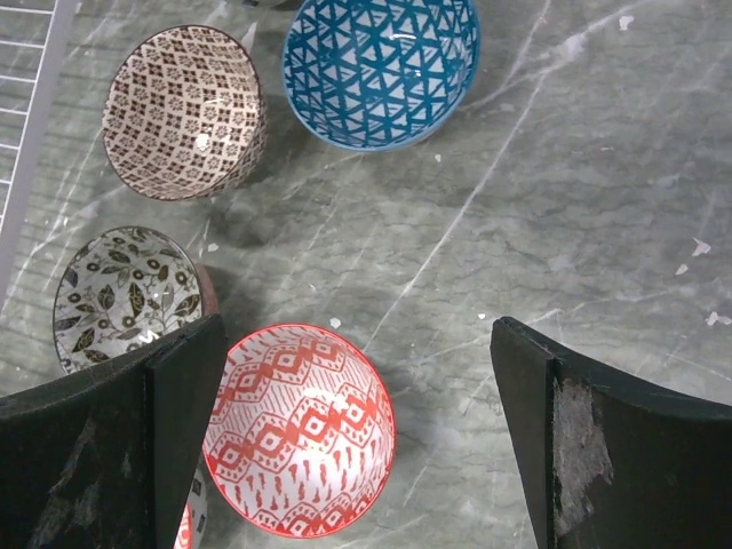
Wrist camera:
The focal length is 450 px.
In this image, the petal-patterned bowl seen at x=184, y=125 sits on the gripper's left.
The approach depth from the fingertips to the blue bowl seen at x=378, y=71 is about 8.4 inches.
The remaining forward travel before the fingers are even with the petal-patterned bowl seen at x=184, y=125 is 8.3 inches.
